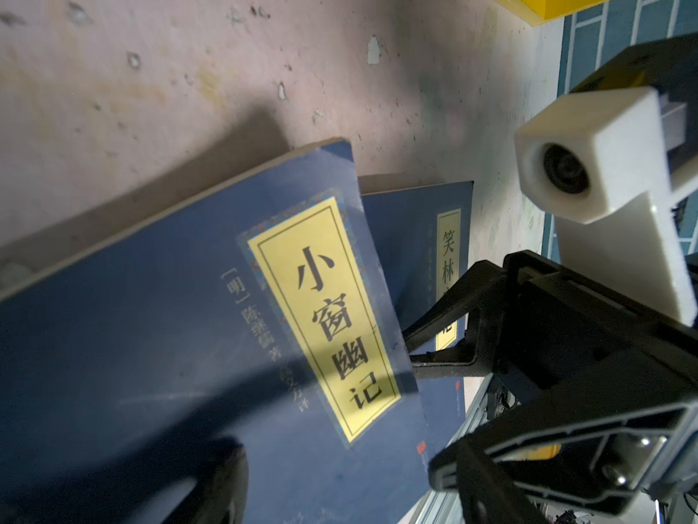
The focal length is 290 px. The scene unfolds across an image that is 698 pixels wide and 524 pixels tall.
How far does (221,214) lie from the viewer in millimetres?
71

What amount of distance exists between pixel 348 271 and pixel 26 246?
7.6cm

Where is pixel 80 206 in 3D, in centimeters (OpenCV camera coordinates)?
(-6.0, -1.1, 6.7)

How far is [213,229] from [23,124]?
3.8 cm

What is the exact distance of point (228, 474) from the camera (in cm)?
7.5

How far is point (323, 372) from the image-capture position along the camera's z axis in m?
0.100

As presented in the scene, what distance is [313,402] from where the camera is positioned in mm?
100

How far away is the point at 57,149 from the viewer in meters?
0.065

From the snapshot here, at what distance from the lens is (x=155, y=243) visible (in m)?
0.063

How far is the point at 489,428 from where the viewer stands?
3.93 inches

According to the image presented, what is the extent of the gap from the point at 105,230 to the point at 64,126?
0.068 feet

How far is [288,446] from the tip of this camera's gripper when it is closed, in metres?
0.021

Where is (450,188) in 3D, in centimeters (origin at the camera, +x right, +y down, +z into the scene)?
(6.2, -4.0, 18.2)

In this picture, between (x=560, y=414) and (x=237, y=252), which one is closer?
(x=237, y=252)

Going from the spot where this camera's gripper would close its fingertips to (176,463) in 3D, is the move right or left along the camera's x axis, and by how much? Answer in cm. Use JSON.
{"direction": "left", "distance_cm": 4.6}

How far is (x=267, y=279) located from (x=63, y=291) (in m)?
0.040

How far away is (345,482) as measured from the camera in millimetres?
116

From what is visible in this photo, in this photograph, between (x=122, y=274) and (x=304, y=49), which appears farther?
(x=304, y=49)

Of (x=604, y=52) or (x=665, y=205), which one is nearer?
(x=665, y=205)

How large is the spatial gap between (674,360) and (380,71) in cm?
15.7

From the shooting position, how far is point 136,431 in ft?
0.223

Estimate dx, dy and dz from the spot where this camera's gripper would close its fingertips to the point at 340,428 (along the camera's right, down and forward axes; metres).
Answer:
(-0.003, 0.002, 0.020)

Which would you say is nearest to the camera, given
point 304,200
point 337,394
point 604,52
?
point 304,200

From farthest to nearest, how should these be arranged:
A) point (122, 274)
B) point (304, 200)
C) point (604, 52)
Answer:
1. point (604, 52)
2. point (304, 200)
3. point (122, 274)

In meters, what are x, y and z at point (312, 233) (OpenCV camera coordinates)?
(-0.011, -0.007, 0.087)

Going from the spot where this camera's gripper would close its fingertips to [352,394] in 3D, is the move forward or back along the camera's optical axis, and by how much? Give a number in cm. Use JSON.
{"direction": "forward", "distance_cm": 2.1}
